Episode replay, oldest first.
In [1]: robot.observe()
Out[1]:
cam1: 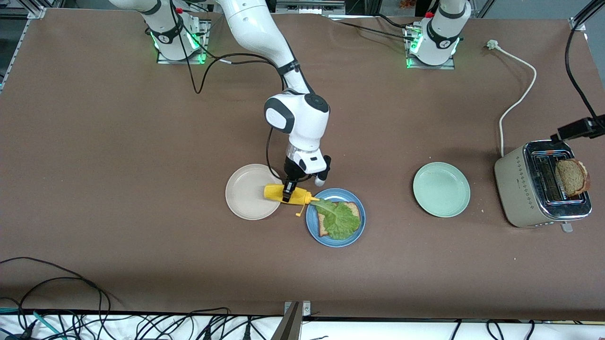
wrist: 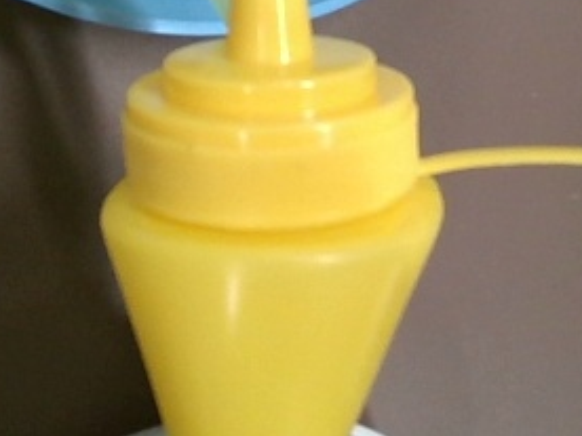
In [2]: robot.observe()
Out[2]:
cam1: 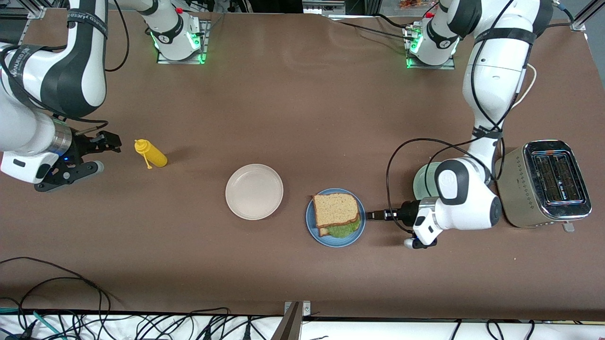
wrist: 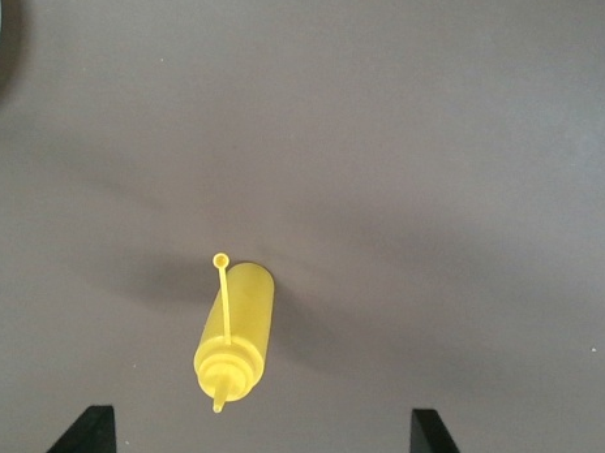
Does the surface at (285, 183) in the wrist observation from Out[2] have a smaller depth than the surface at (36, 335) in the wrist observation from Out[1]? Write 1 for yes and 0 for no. 0
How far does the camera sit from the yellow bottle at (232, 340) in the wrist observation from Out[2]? ~33.6 cm.
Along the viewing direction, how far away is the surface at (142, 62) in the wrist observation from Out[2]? ~41.1 cm.
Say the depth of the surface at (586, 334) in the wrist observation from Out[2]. ~48.9 cm.
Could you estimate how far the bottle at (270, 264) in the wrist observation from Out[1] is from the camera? ~8.9 cm.
